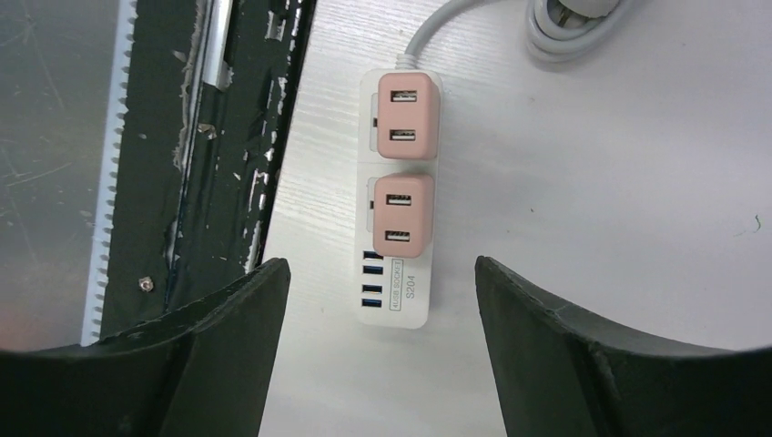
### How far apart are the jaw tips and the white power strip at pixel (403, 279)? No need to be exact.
4 inches

